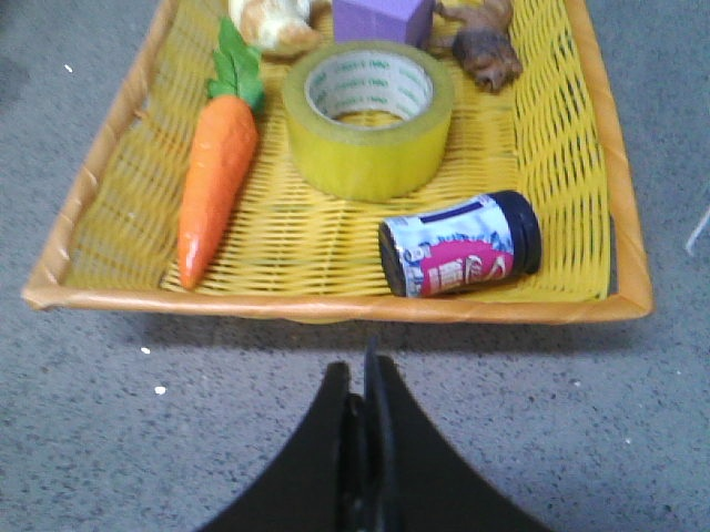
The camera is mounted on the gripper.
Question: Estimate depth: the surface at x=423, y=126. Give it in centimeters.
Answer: It's about 32.7cm away.

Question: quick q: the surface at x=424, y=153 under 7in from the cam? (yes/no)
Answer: No

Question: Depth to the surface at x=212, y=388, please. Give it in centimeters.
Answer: Close to 29.4cm.

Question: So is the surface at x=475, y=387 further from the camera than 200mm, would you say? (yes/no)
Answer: Yes

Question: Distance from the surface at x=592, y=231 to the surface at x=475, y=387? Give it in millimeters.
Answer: It's about 101mm.

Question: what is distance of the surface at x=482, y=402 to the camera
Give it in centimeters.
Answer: Around 28.3cm.

